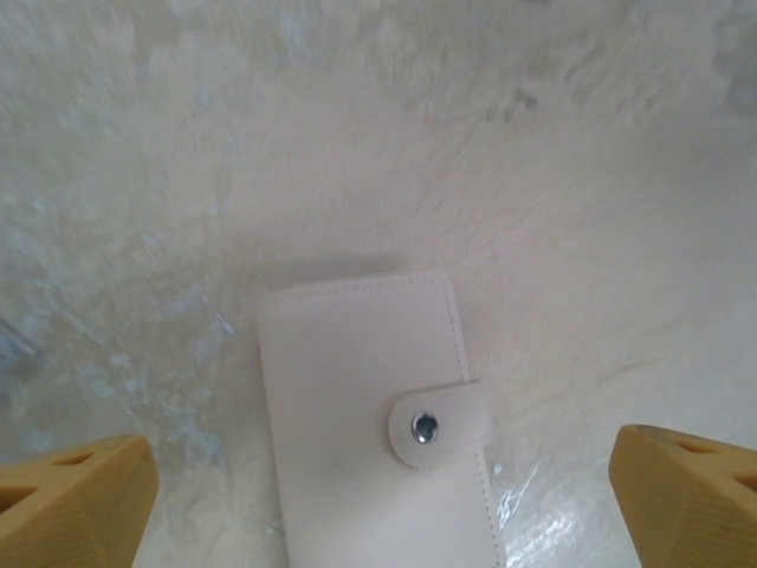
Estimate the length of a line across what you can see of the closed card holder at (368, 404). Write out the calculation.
Actual span ≈ 7.5 cm
Edges: (272, 438), (489, 417)
Apparent span = √((489 − 272)² + (438 − 417)²) = 218 px
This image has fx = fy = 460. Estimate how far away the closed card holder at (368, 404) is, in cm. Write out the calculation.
Depth = focal length × actual span ÷ apparent span = 460 × 7.5 ÷ 218 = 15.8 cm
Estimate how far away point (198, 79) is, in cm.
19.8
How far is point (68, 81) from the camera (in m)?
0.19
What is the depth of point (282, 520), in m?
0.16
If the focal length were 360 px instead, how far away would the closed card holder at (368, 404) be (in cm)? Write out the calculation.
Depth = focal length × actual span ÷ apparent span = 360 × 7.5 ÷ 218 = 12.4 cm
